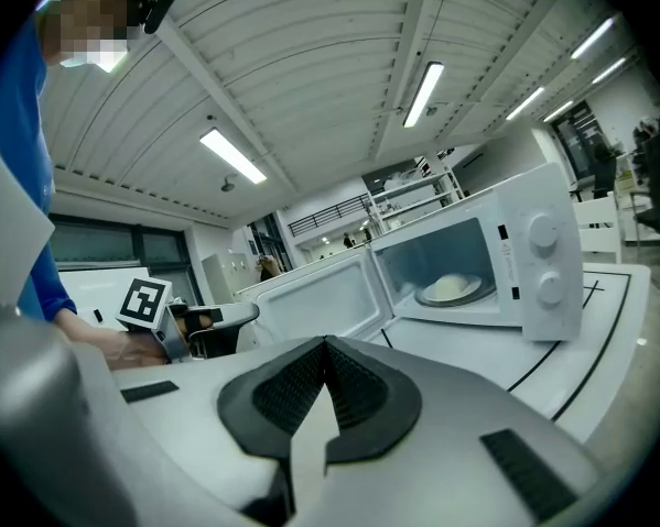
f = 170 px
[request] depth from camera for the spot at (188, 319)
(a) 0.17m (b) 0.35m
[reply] (a) 0.17m
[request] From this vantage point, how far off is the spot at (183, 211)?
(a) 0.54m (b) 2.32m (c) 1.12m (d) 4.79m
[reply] (b) 2.32m
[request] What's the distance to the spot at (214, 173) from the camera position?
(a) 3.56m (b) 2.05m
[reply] (b) 2.05m
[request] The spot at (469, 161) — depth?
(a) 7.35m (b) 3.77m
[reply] (b) 3.77m
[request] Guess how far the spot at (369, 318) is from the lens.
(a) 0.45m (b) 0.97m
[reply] (a) 0.45m
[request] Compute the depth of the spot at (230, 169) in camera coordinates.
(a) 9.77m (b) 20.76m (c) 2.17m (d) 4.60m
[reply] (c) 2.17m
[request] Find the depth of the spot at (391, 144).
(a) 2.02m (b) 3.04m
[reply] (b) 3.04m
